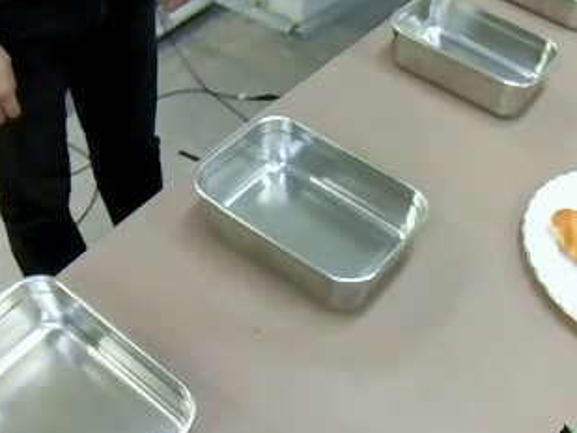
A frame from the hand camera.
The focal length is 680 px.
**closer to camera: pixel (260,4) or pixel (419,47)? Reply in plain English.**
Pixel (419,47) sits closer.

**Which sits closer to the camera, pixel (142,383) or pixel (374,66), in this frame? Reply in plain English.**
The nearer one is pixel (142,383).

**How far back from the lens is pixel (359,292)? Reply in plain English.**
Close to 53.5 cm.

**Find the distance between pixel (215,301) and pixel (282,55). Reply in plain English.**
Just about 185.9 cm.

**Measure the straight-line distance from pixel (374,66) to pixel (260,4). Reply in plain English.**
roughly 174.4 cm

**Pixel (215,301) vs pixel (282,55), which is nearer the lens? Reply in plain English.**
Pixel (215,301) is closer.

